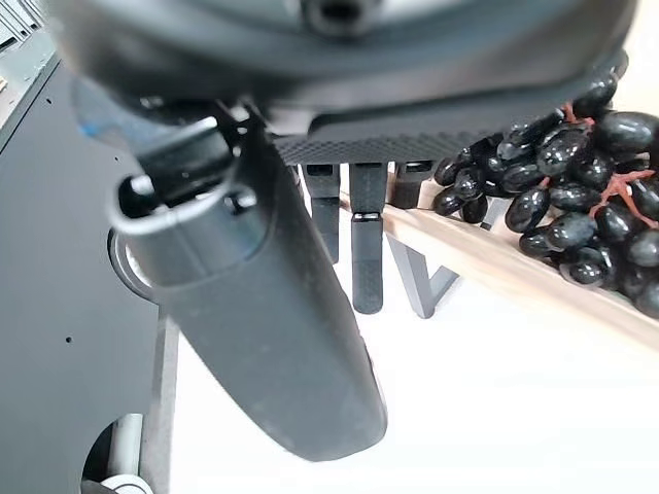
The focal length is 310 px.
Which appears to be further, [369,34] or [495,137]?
[495,137]

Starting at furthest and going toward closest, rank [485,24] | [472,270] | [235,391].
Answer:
1. [472,270]
2. [235,391]
3. [485,24]

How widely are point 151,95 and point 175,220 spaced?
19 millimetres

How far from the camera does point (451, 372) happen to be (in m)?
0.468

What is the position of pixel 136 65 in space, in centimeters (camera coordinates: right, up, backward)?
(-2.6, 2.6, -4.2)

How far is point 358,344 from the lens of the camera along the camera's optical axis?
71 mm

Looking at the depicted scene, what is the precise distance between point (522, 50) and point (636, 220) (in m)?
0.207

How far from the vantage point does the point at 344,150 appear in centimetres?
8.0

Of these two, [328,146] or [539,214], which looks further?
[539,214]

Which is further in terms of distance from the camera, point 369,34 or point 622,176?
point 622,176

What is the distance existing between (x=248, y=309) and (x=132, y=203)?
0.025 metres

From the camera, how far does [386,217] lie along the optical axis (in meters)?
0.171

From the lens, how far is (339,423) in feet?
0.225

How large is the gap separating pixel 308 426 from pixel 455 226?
17.8 cm

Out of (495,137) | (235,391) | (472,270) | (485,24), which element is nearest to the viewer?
(485,24)

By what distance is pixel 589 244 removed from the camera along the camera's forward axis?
187mm

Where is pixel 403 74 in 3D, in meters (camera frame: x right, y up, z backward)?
(0.011, 0.026, -0.044)

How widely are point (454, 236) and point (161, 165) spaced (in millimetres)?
166

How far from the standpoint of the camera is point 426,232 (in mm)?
165

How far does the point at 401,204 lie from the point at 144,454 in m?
0.590

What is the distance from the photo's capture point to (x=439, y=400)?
1.491 ft

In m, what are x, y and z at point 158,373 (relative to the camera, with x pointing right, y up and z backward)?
(-0.323, -0.223, -0.591)

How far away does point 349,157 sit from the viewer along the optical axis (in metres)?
0.086
